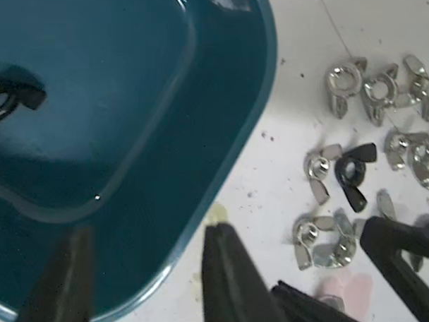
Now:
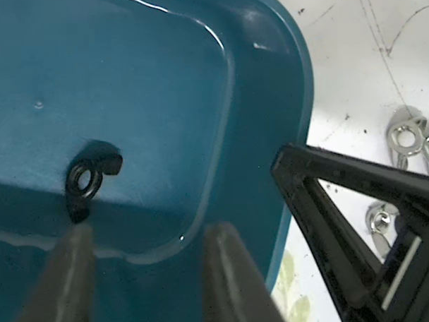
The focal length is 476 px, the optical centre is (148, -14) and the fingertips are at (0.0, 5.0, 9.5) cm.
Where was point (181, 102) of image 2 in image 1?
[124, 60]
